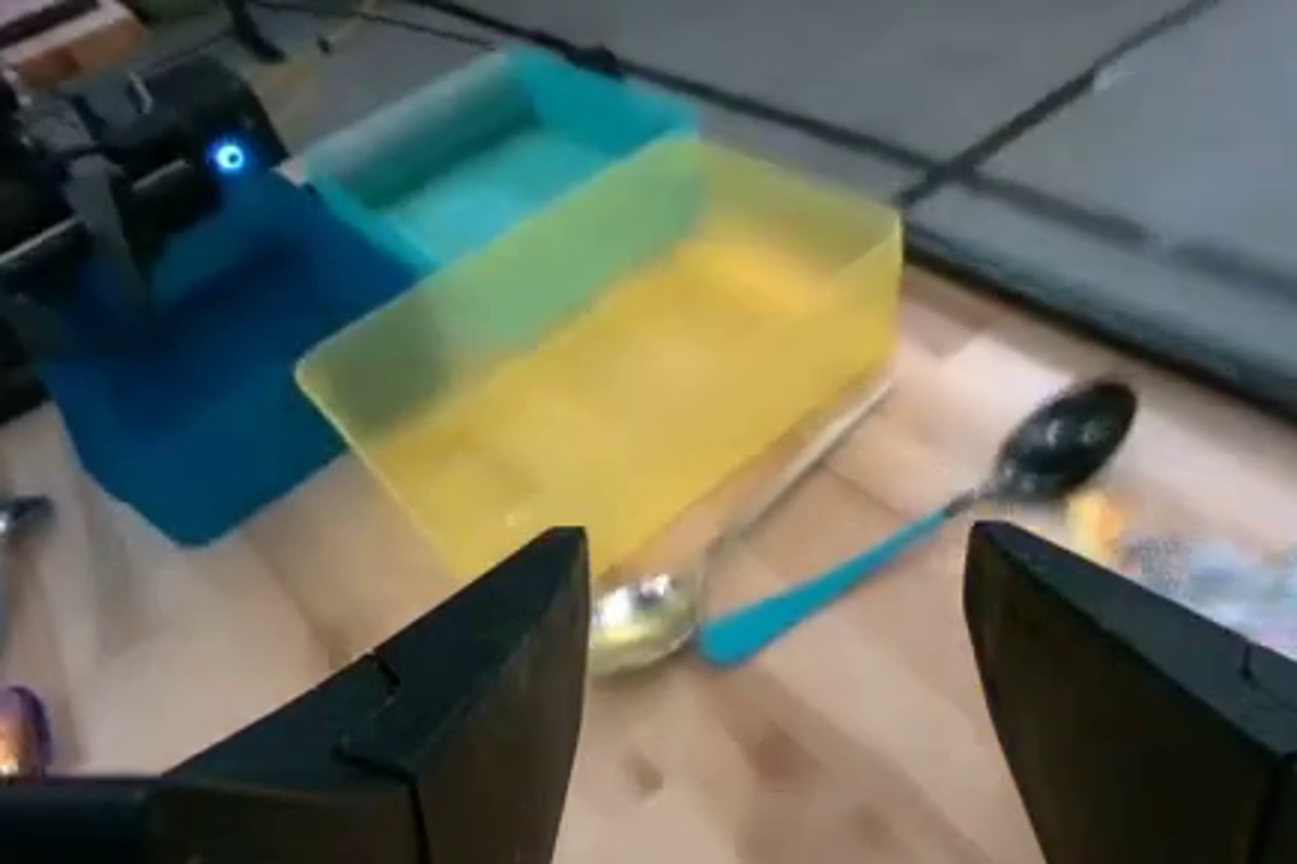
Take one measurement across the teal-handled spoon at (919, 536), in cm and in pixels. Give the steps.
Actual size ≈ 19.9 cm
Opposite edges: (718, 666), (1133, 399)
Size in pixels = √((1133 - 718)² + (666 - 399)²) = 493 px
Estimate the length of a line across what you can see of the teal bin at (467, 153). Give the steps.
Actual size ≈ 19.7 cm
Opposite edges: (346, 222), (610, 81)
Size in pixels = √((610 - 346)² + (222 - 81)²) = 299 px
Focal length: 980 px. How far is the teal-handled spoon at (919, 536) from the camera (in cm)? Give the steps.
Depth = focal length · actual size / size in pixels = 980 · 19.9 / 493 = 39.6 cm
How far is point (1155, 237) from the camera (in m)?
1.773
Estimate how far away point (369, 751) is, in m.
0.061
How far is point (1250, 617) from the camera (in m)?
0.280
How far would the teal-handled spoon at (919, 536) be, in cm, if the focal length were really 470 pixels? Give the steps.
Depth = focal length · actual size / size in pixels = 470 · 19.9 / 493 = 19.0 cm
